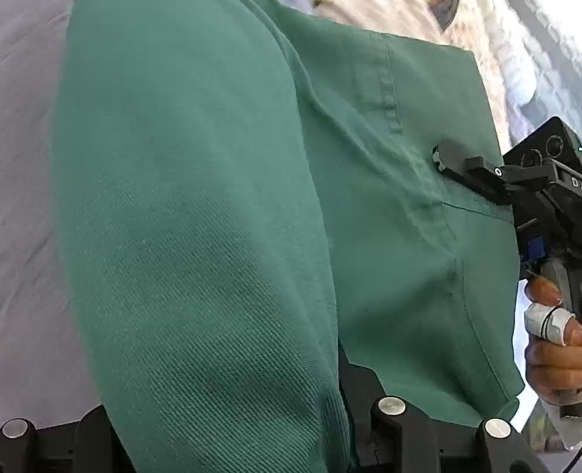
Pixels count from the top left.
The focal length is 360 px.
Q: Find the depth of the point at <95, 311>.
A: Its depth is about 2.6 inches.
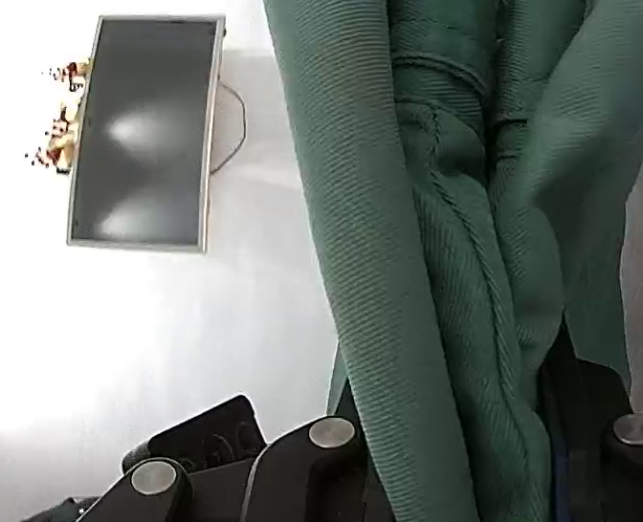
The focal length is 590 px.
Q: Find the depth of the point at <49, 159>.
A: Its depth is about 65.2 inches.
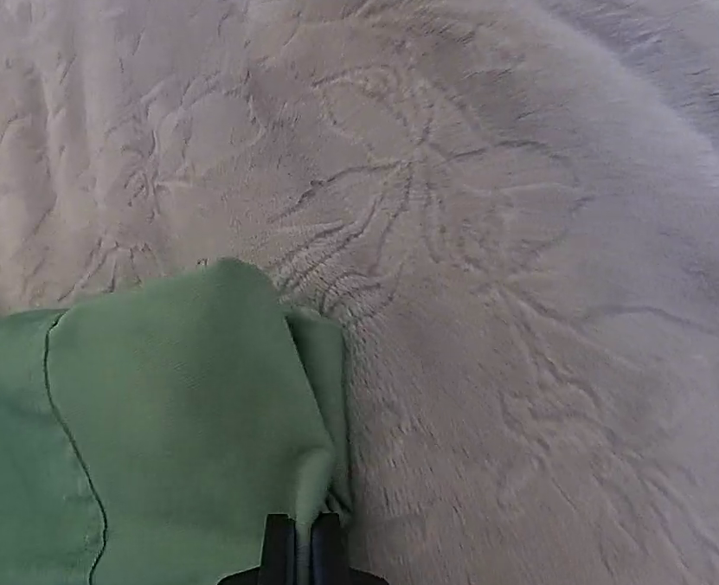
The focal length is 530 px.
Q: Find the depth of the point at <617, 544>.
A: Its depth is about 3.8 inches.
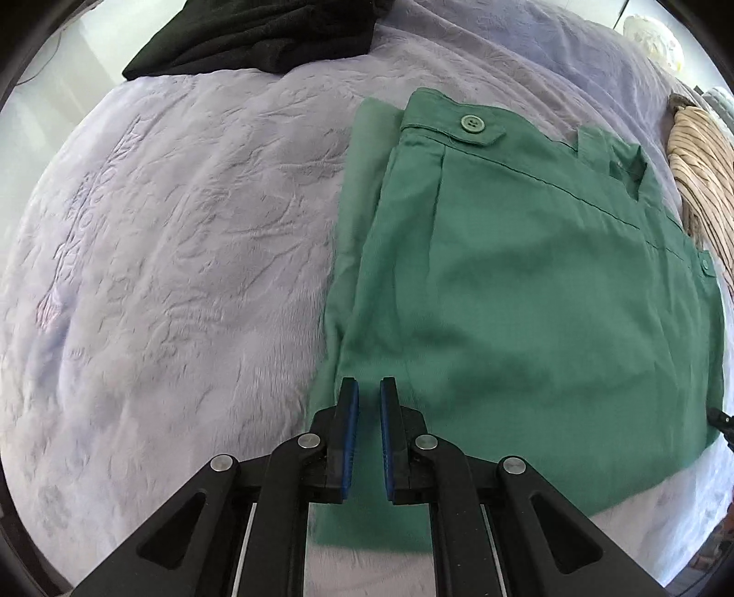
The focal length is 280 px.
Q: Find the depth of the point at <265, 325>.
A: Its depth is about 5.5 inches.
